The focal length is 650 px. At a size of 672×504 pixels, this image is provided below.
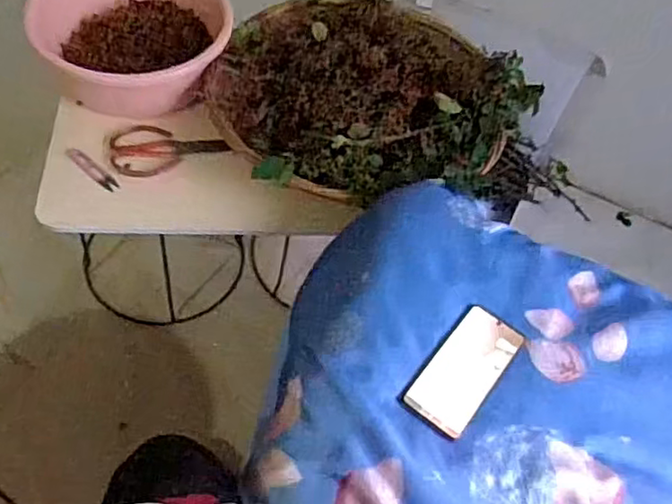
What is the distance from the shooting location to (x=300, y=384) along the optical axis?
72.7cm

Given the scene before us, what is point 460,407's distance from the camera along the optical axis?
71.1cm

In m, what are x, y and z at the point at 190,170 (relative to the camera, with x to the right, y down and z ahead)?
(-0.228, -0.127, 1.008)

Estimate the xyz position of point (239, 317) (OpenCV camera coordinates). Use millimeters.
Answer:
(-206, 138, 1365)

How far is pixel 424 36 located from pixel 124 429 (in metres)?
0.92

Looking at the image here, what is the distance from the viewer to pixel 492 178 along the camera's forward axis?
1.55 metres

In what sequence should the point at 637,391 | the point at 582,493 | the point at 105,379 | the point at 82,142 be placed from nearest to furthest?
the point at 582,493, the point at 637,391, the point at 82,142, the point at 105,379

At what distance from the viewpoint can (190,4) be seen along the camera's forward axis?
3.660 feet

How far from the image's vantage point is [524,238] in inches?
32.69

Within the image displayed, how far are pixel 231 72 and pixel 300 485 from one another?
664 millimetres

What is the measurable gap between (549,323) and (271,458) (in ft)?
1.18

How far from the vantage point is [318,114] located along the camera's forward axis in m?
1.00

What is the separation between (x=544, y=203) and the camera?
5.110 ft

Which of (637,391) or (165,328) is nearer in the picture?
(637,391)

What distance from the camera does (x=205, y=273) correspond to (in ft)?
4.59

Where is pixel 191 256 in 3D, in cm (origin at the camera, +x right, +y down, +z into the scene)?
(-31.6, 1.1, 140.4)

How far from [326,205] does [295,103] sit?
178 millimetres

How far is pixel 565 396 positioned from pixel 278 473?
329 millimetres

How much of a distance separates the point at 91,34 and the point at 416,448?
2.805 ft

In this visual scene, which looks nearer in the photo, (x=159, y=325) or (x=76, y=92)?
(x=76, y=92)

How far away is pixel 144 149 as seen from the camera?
3.345 ft

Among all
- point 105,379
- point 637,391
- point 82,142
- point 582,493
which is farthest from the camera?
point 105,379

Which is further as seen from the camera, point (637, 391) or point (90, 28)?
point (90, 28)
